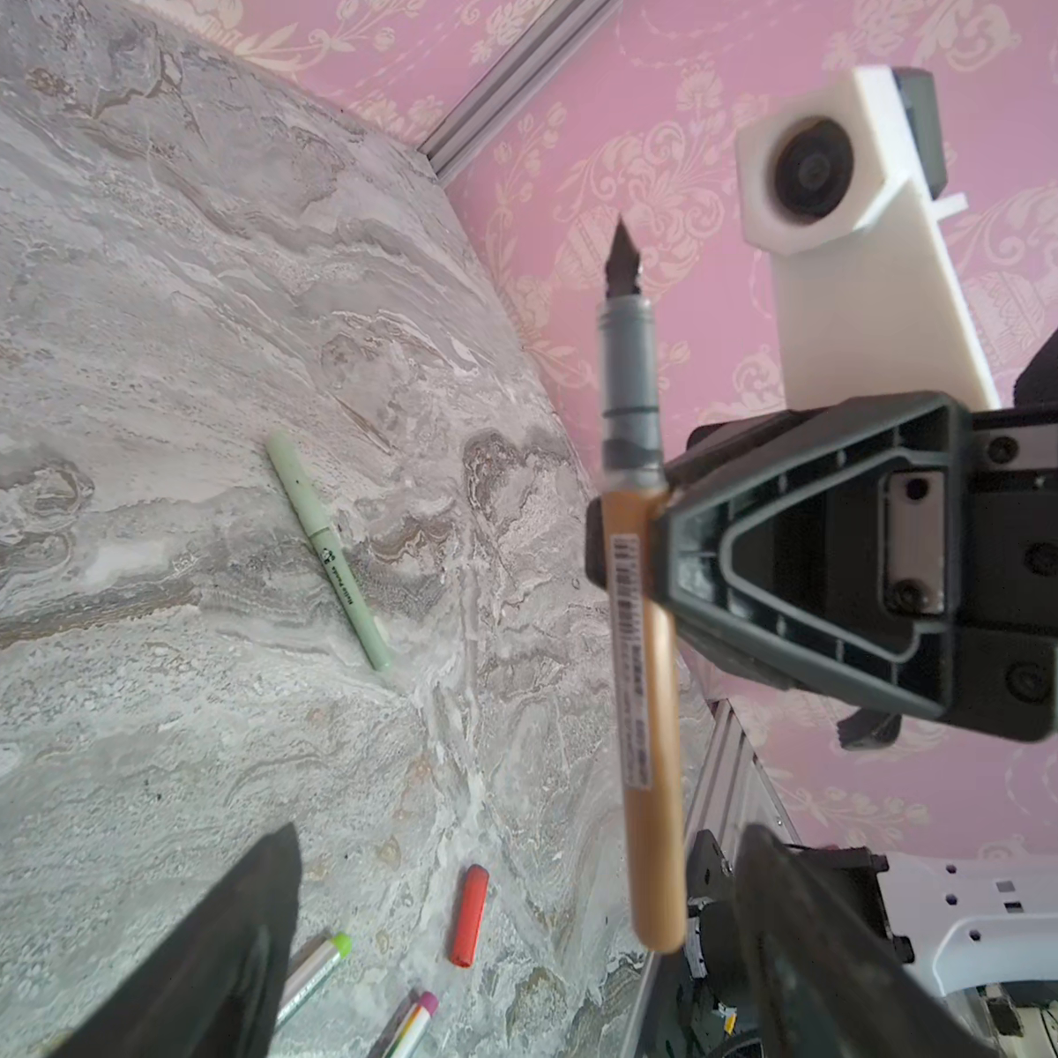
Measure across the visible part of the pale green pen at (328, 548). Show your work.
Actual span ≈ 13.9 cm
Opposite edges: (272, 433), (386, 666)
Span in the image = √((386 − 272)² + (666 − 433)²) = 259 px
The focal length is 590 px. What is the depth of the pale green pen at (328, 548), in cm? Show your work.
Distance from the camera = focal length × actual span / span in the image = 590 × 13.9 / 259 = 31.7 cm
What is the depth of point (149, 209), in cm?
34.3
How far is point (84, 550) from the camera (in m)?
0.243
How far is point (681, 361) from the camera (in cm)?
68.2
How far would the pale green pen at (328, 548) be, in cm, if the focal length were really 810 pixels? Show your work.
Distance from the camera = focal length × actual span / span in the image = 810 × 13.9 / 259 = 43.5 cm
